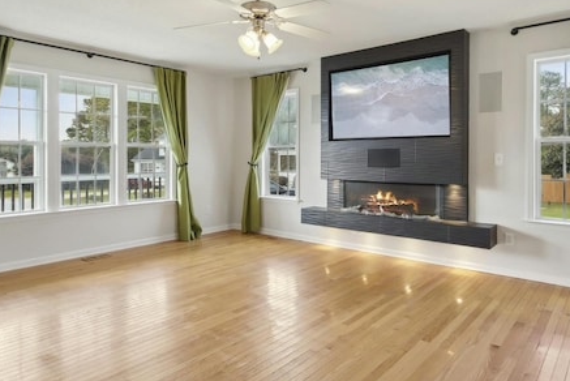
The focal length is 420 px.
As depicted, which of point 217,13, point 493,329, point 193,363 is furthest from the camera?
point 217,13

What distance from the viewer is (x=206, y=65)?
20.6ft

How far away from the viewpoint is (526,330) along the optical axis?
3.21m

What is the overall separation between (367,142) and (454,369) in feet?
10.9

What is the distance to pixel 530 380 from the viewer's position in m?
2.52

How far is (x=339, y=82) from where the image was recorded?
224 inches

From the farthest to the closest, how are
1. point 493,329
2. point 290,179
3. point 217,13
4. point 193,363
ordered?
point 290,179 > point 217,13 > point 493,329 > point 193,363

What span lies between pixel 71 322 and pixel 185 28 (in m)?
2.82

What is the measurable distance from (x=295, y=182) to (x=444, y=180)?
2413mm

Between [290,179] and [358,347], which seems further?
[290,179]

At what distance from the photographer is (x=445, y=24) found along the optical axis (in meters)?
4.30

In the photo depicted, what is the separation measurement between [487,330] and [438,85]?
9.20 ft

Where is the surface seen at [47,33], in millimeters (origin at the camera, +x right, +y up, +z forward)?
(-2674, 1777, 4580)

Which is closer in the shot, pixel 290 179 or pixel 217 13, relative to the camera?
pixel 217 13

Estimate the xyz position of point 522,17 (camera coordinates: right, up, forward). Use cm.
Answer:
(239, 174, 404)

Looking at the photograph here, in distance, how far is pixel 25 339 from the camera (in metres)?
3.06

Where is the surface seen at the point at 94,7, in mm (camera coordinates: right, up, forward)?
(-1767, 1704, 3749)

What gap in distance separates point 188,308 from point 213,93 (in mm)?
4233

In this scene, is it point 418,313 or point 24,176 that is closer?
point 418,313

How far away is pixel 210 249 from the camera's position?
5.84 meters

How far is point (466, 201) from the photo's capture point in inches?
188

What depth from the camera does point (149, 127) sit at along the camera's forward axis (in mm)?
6200

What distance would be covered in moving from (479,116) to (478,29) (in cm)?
97
